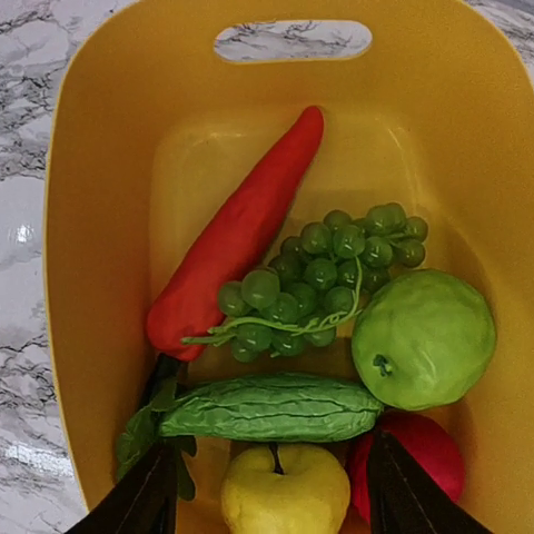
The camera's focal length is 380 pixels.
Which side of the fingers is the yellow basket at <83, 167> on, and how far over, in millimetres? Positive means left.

+78

